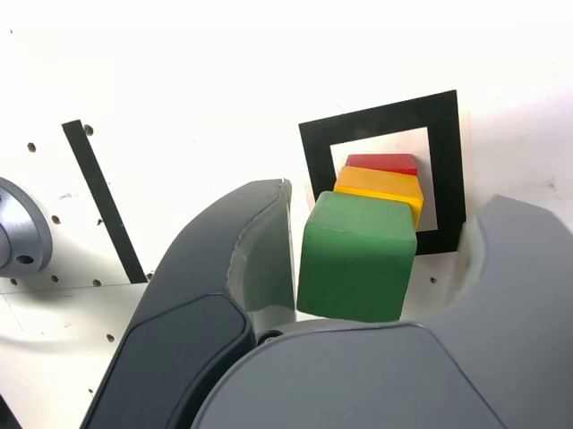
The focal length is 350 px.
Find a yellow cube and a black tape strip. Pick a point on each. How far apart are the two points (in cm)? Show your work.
Yellow cube: pixel (374, 183), depth ≈ 17.1 cm
Black tape strip: pixel (74, 131), depth ≈ 28.0 cm
Difference across the image ≈ 22.0 cm
Depth difference = 28.0 - 17.1 = 10.9 cm
Total distance = sqrt(difference across the image^2 + depth difference^2) = sqrt(22.0^2 + 10.9^2) = 24.6 cm
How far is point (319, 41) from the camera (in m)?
0.213
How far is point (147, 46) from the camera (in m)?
0.240
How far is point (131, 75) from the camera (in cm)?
25.1
